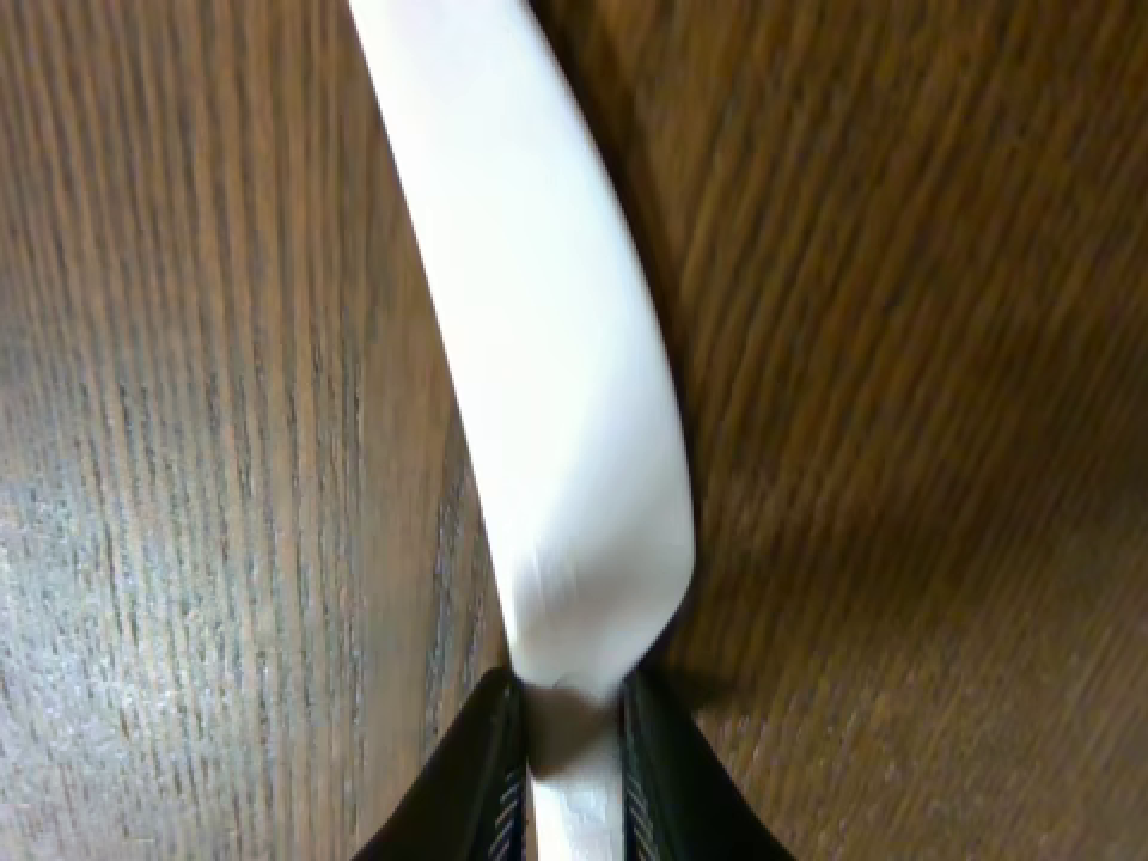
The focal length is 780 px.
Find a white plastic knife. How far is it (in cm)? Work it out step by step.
Location: (539, 288)
Edge pixels: (468, 433), (671, 388)
Span in the image = sqrt((671 - 468)^2 + (433 - 388)^2) = 208 px
True span: about 2.2 cm
Distance from the camera = focal length * true span / span in the image = 780 * 2.2 / 208 = 8.3 cm
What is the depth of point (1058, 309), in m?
0.08
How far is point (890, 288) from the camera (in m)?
0.08
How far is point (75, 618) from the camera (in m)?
0.09
